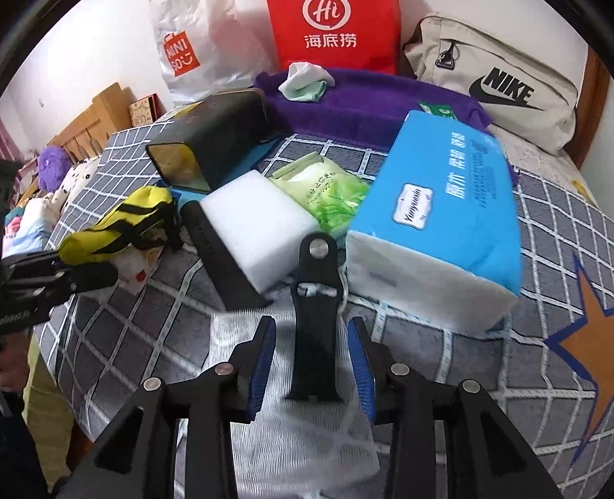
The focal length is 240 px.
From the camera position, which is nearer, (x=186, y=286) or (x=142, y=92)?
(x=186, y=286)

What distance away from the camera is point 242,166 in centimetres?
23.4

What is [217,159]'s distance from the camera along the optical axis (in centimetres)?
20.5

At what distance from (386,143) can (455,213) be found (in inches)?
5.88

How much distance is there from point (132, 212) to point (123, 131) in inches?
15.13

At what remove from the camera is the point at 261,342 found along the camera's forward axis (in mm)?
93

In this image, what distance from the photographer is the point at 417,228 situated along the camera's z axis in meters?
0.095

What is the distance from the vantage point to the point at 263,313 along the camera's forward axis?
0.138 metres

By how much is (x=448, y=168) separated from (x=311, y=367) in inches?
5.14

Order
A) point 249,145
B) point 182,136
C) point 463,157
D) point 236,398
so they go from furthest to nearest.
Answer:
1. point 249,145
2. point 182,136
3. point 463,157
4. point 236,398

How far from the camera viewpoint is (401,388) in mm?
64

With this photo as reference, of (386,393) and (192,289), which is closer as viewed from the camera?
(386,393)

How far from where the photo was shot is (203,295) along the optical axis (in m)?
0.150

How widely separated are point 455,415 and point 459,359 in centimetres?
6.8

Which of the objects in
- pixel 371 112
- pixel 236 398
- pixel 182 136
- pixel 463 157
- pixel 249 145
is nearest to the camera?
pixel 236 398

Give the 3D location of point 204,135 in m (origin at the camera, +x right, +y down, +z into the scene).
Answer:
(-0.089, -0.100, 0.181)

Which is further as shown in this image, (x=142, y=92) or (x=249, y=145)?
(x=142, y=92)

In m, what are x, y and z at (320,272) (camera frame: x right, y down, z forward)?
(0.007, 0.012, 0.127)

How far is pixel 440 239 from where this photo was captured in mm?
91

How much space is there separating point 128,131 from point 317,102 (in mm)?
383

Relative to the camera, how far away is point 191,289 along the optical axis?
0.153m

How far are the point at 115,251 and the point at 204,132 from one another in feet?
0.402

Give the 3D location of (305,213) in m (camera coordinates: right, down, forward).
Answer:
(-0.001, -0.020, 0.138)
